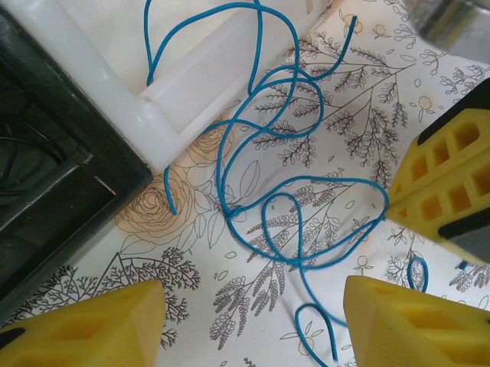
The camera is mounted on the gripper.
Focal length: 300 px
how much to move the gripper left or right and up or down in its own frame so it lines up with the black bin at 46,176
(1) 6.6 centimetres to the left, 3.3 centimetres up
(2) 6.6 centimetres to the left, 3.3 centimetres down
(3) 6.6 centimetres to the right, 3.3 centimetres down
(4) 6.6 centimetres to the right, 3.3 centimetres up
1

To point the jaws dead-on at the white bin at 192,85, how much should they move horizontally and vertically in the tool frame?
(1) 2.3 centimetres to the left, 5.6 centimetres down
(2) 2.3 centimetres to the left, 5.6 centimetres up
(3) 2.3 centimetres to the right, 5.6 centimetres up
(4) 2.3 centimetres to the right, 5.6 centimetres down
2

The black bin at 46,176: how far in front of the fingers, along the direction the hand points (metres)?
0.016 metres.

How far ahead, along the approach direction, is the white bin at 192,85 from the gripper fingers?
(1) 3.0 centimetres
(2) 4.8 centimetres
2

